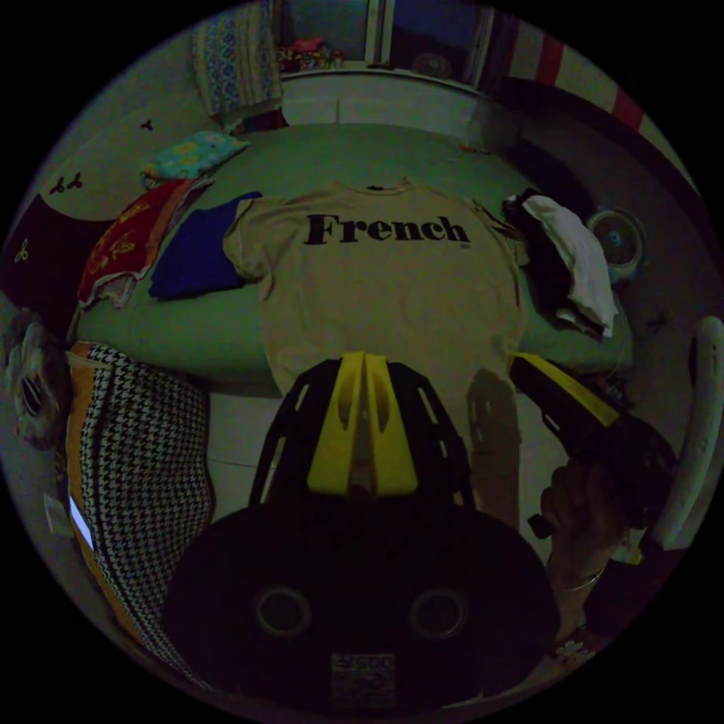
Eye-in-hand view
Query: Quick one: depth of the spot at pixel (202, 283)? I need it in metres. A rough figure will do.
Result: 0.40
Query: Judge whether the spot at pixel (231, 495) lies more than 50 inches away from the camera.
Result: nope
